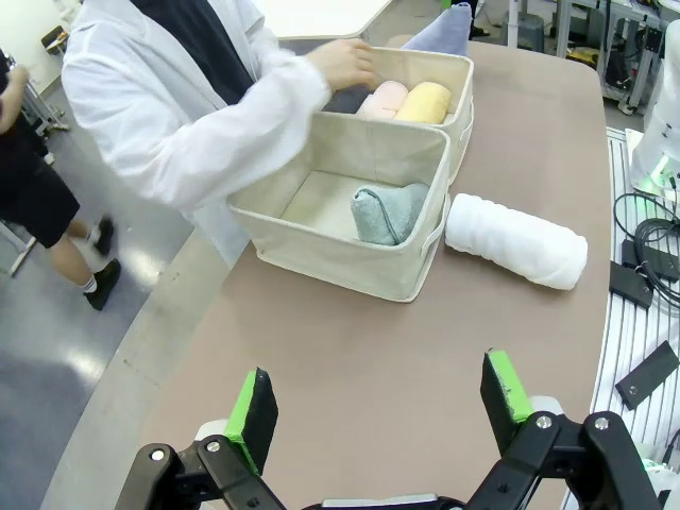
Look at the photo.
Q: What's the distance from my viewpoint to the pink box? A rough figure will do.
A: The camera can't see the pink box from here.
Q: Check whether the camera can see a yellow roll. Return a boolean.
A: true
